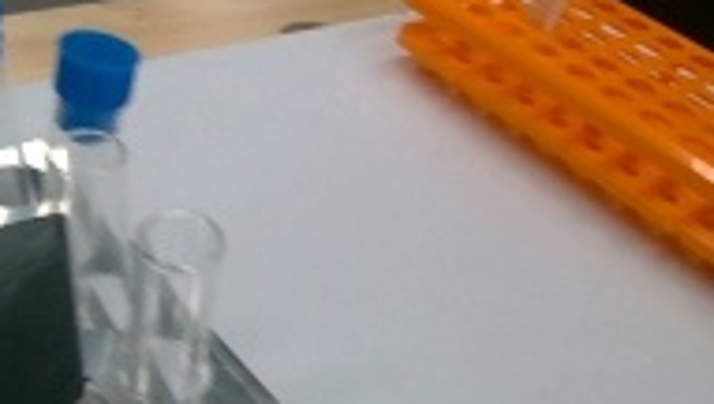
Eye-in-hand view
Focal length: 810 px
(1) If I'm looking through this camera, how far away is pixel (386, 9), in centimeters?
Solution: 57.0
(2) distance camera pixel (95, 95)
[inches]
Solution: 6.4
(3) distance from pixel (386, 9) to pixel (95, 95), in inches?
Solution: 16.9
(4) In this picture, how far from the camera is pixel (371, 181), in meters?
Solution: 0.368
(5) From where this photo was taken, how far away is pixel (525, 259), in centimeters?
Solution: 34.5
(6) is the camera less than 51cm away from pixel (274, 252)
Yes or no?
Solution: Yes.
